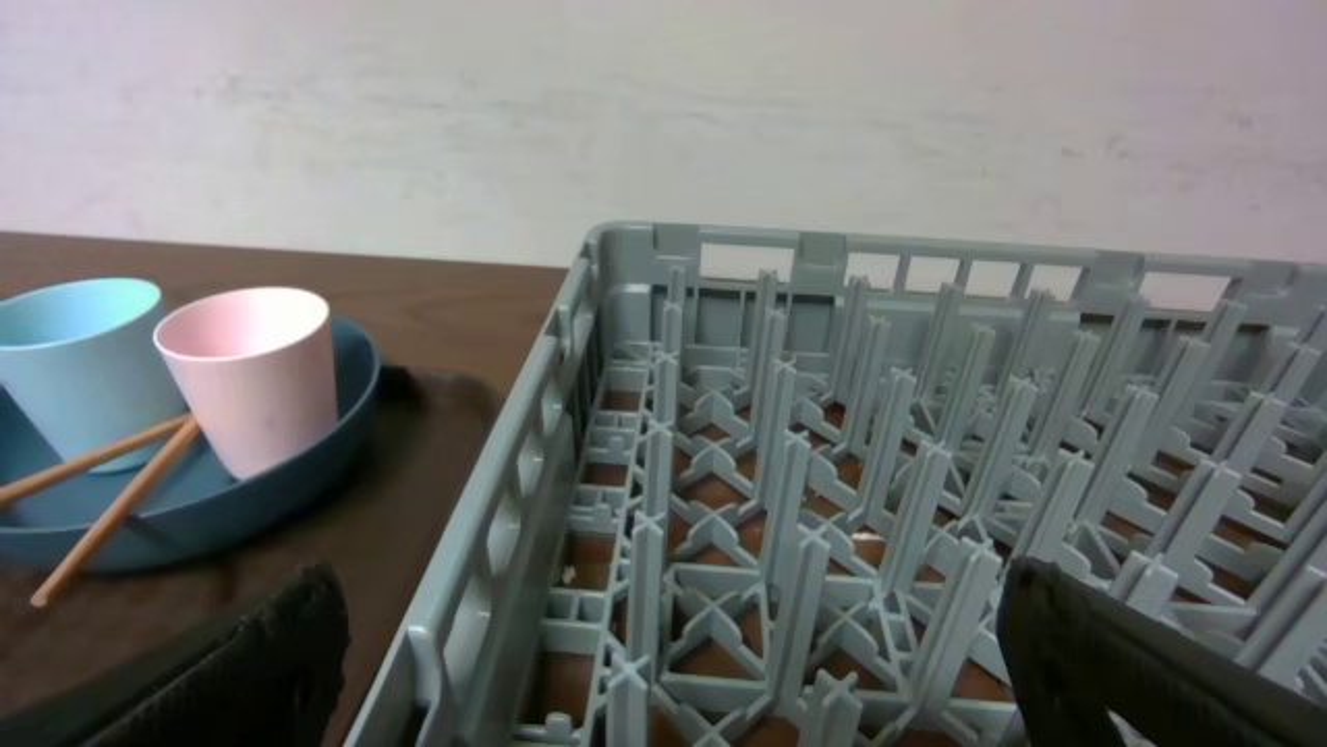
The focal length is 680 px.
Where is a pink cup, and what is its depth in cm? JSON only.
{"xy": [251, 384], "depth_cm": 29.8}
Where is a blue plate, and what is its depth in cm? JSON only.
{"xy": [204, 509], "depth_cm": 27.8}
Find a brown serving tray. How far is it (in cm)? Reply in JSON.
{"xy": [370, 530], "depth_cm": 32.7}
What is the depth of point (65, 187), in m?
0.615
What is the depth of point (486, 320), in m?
0.518
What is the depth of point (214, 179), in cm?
59.6
